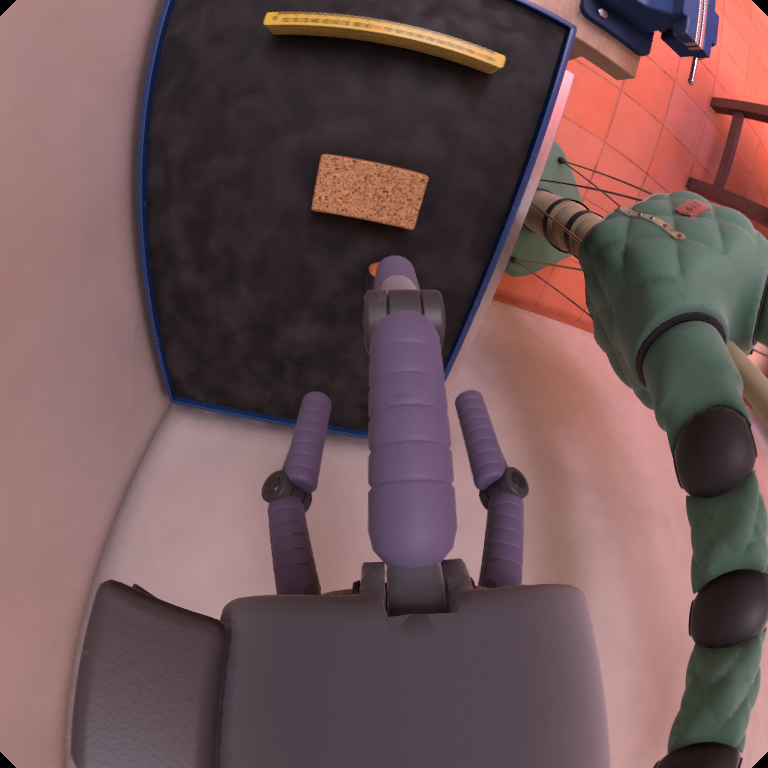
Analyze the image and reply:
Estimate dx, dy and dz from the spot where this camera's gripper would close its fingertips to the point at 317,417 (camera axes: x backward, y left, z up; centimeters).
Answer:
(-0.4, 3.3, -1.7)

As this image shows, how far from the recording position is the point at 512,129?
0.250 meters

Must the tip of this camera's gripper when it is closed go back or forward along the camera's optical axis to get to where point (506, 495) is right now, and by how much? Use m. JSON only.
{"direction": "back", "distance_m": 0.025}

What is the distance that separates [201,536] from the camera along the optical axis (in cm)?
37.5

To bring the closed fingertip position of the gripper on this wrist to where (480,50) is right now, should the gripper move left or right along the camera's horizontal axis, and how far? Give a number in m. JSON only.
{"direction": "right", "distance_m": 0.086}

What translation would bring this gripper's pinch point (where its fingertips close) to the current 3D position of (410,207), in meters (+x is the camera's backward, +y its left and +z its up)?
(-0.161, -0.023, 0.177)

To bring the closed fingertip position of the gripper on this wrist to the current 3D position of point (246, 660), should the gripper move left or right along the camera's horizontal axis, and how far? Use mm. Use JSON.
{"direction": "left", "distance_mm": 24}

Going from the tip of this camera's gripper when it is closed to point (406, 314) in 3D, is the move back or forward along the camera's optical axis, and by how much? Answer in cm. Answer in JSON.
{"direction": "back", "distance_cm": 7.2}

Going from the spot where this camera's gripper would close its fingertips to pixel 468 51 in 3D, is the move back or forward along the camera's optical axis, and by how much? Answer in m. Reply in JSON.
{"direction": "forward", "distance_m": 0.044}

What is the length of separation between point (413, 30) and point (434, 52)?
3.6 cm

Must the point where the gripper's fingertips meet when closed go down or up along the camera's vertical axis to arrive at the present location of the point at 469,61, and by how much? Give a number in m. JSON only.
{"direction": "up", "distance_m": 0.314}

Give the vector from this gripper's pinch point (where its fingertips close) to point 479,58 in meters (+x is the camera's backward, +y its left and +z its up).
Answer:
(-0.048, -0.085, 0.302)

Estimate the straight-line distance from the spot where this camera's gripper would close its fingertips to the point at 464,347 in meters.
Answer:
0.374

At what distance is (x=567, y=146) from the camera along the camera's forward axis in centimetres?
91.6

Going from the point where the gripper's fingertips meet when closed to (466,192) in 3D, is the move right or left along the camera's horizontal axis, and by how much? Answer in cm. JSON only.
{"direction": "right", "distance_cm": 8.7}

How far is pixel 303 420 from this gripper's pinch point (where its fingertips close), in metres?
0.043

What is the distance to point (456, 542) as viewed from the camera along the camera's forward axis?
1.539ft

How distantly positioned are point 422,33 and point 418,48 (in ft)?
0.083

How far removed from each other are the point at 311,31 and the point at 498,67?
0.186 meters

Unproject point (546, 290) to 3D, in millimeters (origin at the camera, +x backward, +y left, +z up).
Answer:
(-1374, -788, 454)
